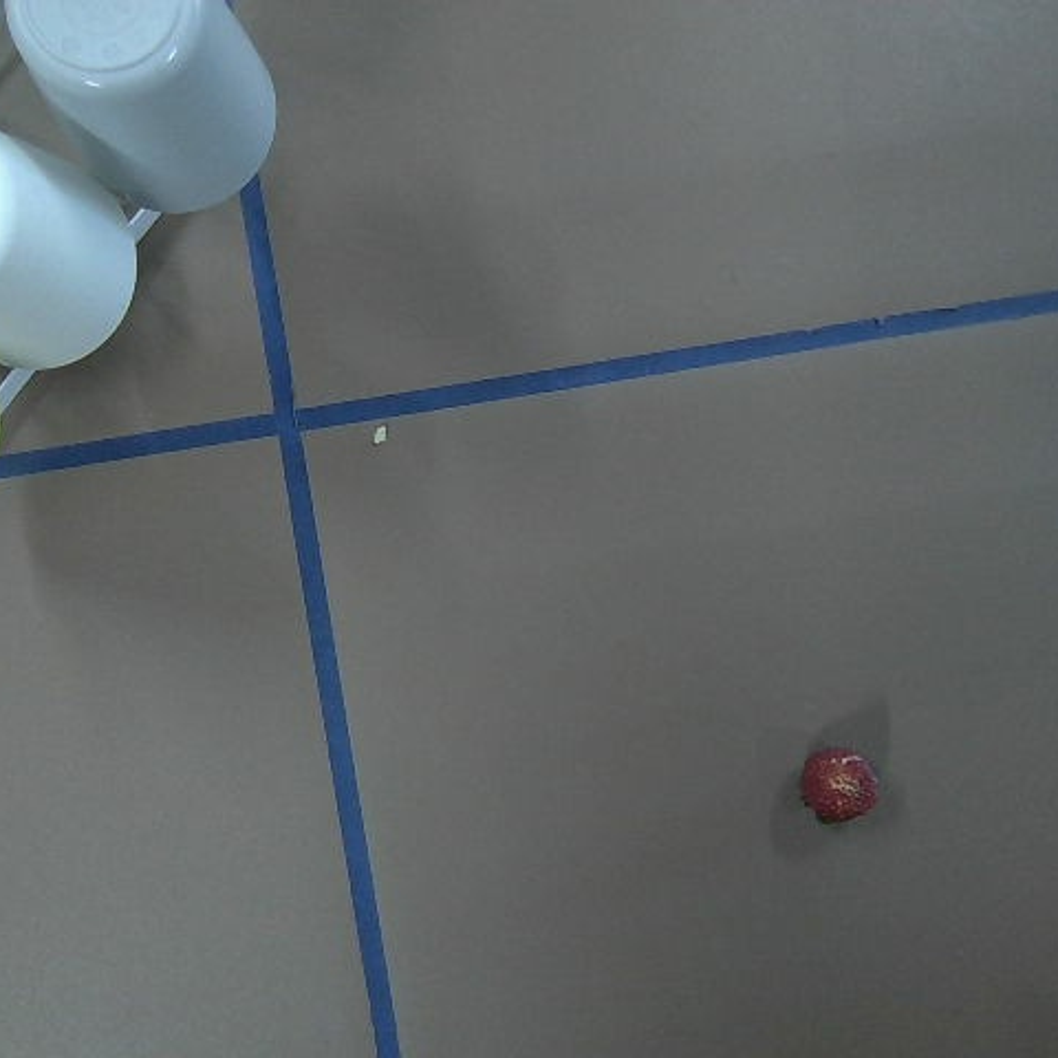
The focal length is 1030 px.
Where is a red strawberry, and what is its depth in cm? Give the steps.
Location: (840, 781)
Endpoints: (801, 785), (876, 785)
Apparent size = 876 - 801 = 75 px
True size ≈ 2.9 cm
Distance from the camera = focal length × true size / apparent size = 1030 × 2.9 / 75 = 39.8 cm
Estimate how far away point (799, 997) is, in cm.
44.4
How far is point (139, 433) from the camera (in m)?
0.44
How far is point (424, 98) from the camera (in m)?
0.45
